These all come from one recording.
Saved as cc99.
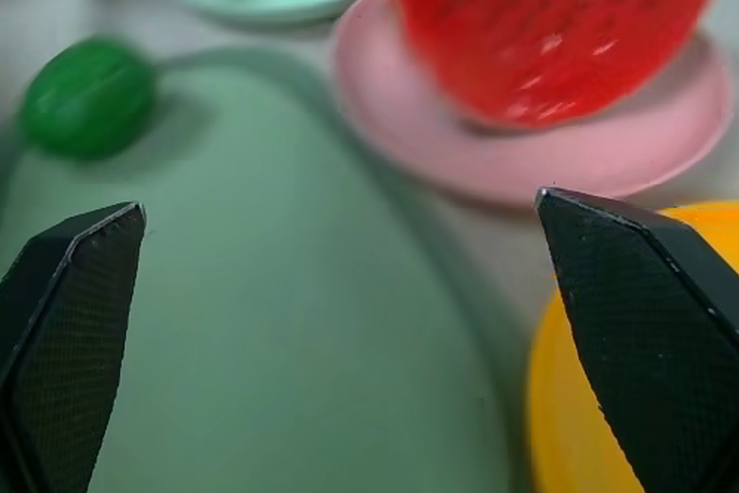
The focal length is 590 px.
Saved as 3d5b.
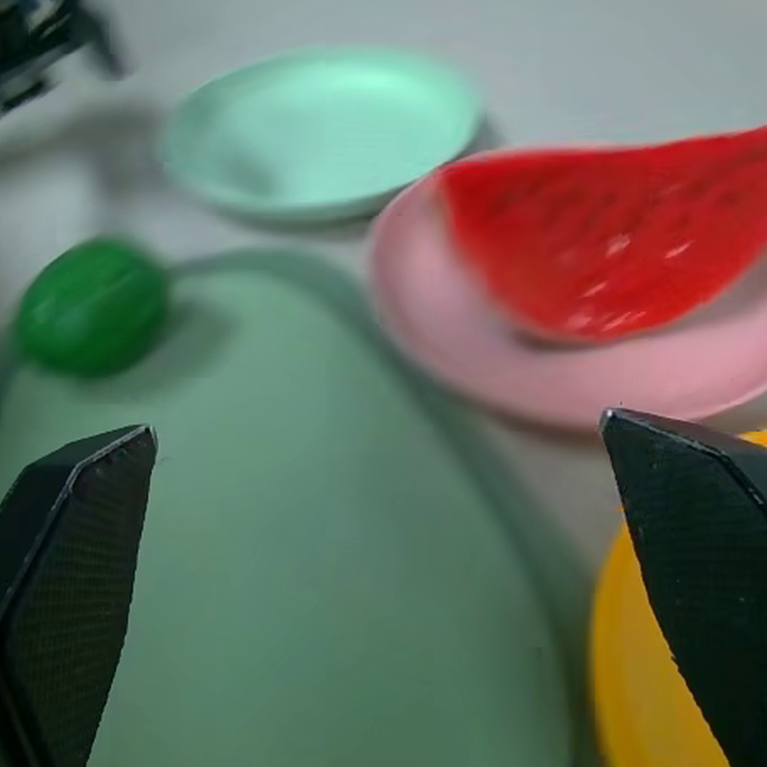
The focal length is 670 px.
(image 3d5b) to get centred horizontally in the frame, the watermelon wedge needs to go left.
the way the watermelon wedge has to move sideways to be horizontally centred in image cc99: left.
